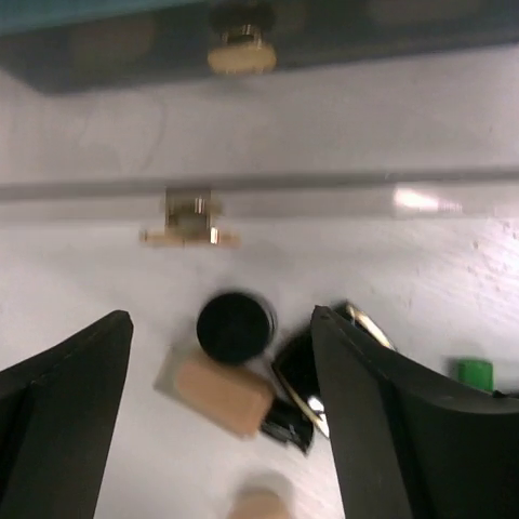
Robot, how far forward along the gripper's axis is the black round compact @ <237, 321> from your fingertips, in cm?
5.4 cm
What side-to-side motion aligns the claw with the black round compact @ <237, 321>, in cm?
Right: 0.6 cm
